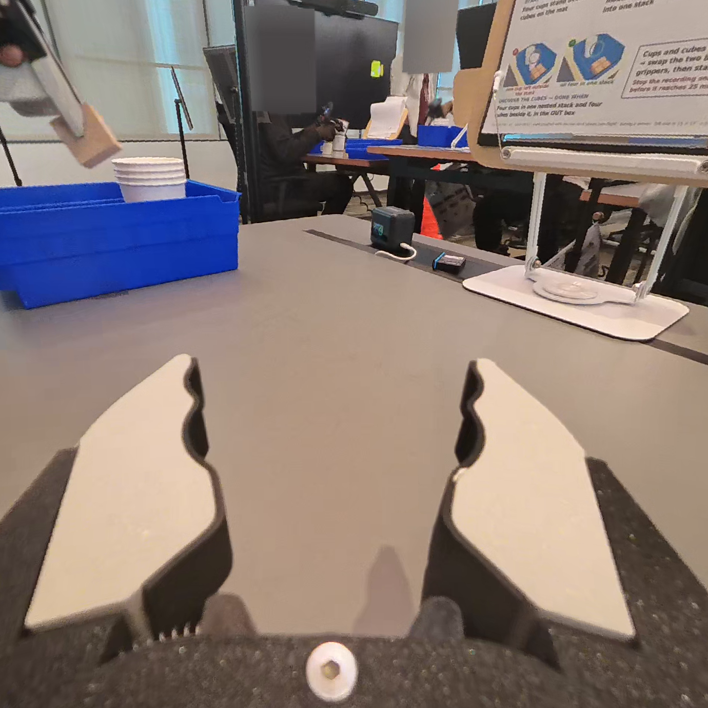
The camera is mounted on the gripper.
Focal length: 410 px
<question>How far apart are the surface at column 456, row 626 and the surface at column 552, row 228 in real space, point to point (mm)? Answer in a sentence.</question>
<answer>The 3D distance between the surface at column 456, row 626 and the surface at column 552, row 228 comes to 2406mm.</answer>
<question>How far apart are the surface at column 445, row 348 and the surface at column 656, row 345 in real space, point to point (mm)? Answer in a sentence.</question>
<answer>The 3D distance between the surface at column 445, row 348 and the surface at column 656, row 345 comes to 215mm.</answer>
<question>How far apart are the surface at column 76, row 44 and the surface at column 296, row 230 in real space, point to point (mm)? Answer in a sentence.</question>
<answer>The 3D distance between the surface at column 76, row 44 and the surface at column 296, row 230 comes to 4925mm.</answer>
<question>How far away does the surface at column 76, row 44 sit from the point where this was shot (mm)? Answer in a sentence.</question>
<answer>Measured from the camera, the surface at column 76, row 44 is 4084mm away.</answer>
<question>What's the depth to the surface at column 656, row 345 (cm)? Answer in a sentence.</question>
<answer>The range from the camera to the surface at column 656, row 345 is 43.1cm.</answer>
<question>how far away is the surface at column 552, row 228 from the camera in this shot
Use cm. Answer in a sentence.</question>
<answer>The camera sees the surface at column 552, row 228 at a depth of 216.2cm.</answer>
